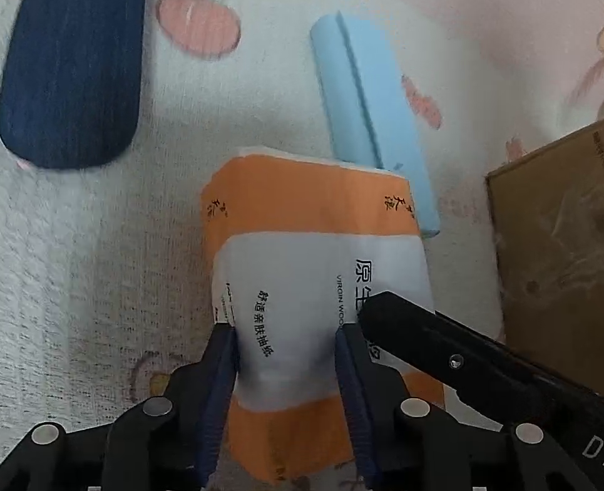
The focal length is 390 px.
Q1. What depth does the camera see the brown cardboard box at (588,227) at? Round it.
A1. 9 inches

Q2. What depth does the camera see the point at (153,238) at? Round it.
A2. 6 inches

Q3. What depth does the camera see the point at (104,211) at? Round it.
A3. 6 inches

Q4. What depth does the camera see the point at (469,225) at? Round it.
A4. 12 inches

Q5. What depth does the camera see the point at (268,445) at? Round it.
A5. 4 inches

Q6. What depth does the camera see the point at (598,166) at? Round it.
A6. 9 inches

